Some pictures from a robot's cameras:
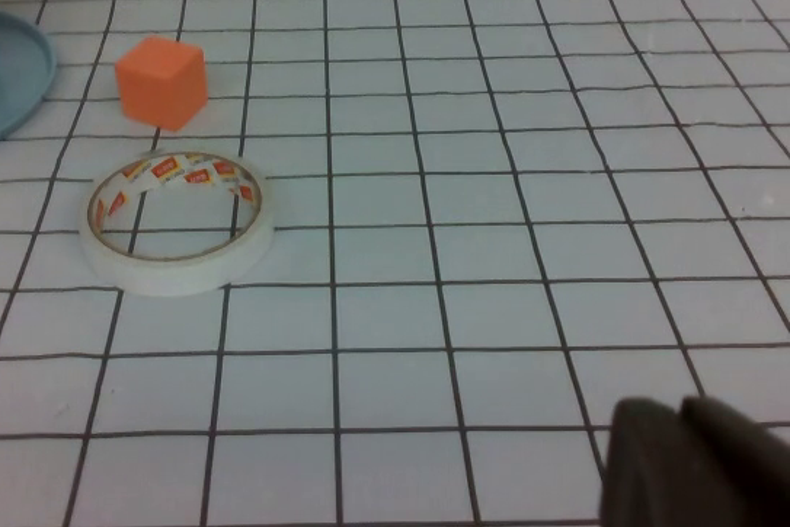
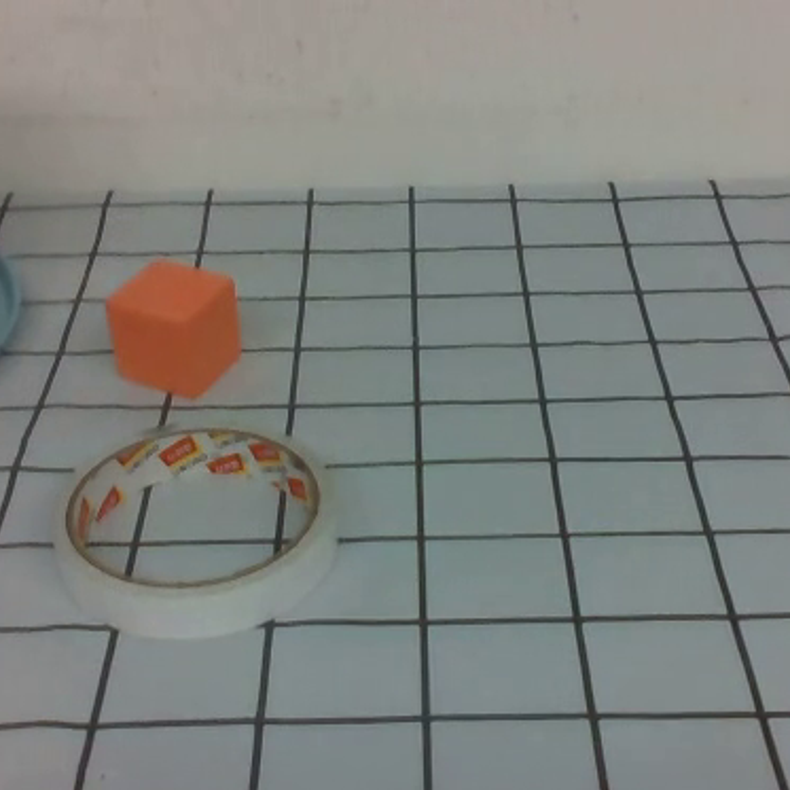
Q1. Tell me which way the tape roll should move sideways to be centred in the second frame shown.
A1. right

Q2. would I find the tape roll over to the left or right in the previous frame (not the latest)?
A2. left

